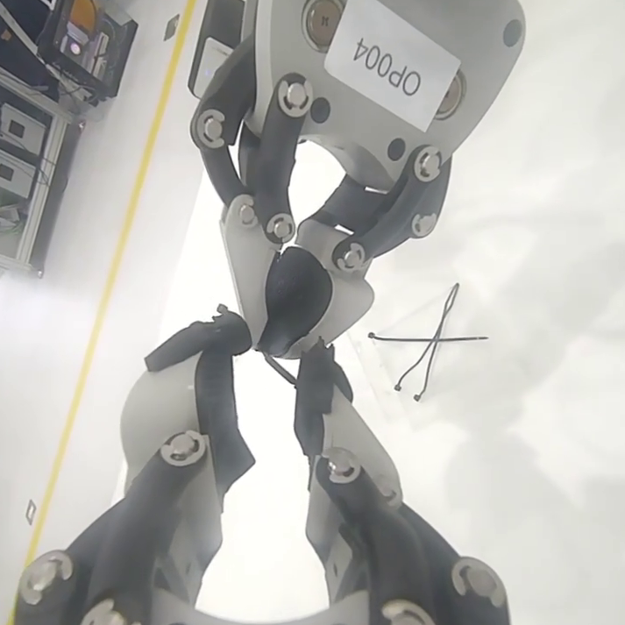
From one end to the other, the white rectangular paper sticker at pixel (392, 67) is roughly 3.5 cm.
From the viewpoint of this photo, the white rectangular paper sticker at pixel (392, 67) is 10.4 cm away.
